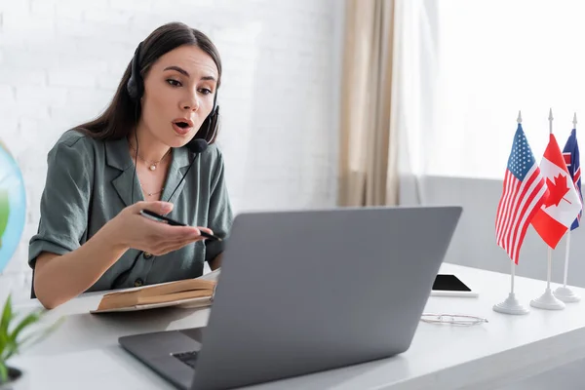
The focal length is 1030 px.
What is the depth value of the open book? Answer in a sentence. The open book is at a depth of 1.8 metres.
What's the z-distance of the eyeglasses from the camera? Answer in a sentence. The camera is separated from the eyeglasses by 1.8 metres.
